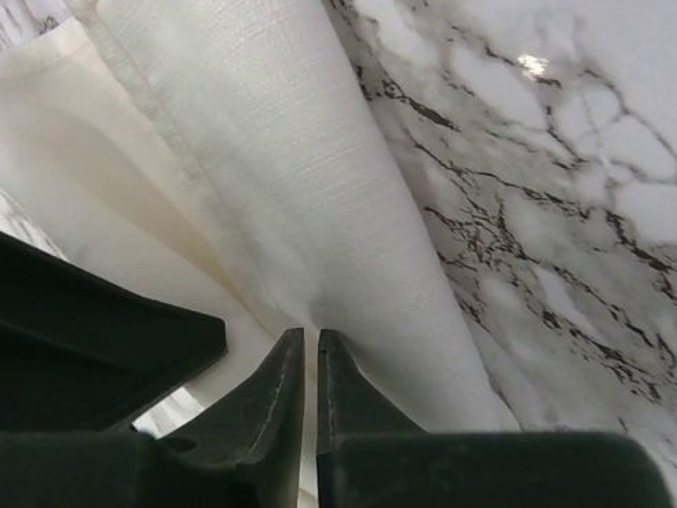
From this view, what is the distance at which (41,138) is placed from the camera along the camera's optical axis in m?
0.164

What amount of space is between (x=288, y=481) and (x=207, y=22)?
10.1 cm

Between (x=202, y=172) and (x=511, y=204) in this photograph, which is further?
(x=202, y=172)

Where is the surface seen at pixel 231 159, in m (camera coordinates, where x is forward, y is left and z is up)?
(0.139, 0.027, 0.024)

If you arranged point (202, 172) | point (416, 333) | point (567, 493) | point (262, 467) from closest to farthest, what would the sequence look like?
1. point (567, 493)
2. point (262, 467)
3. point (416, 333)
4. point (202, 172)

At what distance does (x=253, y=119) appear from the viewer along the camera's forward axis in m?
0.127

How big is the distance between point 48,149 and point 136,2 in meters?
0.055

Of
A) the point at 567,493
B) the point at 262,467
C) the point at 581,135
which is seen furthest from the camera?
the point at 581,135

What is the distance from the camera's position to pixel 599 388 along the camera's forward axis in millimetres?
123

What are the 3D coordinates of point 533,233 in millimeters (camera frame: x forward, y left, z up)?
(118, -43, 4)

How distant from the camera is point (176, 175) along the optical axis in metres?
0.161

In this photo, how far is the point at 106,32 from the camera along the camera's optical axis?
14.7cm

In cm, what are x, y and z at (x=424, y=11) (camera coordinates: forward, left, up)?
(11.3, -1.8, 5.0)

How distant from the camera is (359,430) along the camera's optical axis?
0.080 m

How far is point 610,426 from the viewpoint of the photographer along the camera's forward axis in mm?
126

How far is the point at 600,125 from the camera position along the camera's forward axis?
101 mm

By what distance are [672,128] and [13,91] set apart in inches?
7.03

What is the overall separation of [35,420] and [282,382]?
0.059 metres

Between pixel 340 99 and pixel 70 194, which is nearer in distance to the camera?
pixel 340 99

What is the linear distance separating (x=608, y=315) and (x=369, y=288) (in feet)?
0.172

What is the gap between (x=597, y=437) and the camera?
34 mm

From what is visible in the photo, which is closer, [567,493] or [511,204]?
[567,493]

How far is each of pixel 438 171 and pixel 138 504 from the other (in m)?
0.104
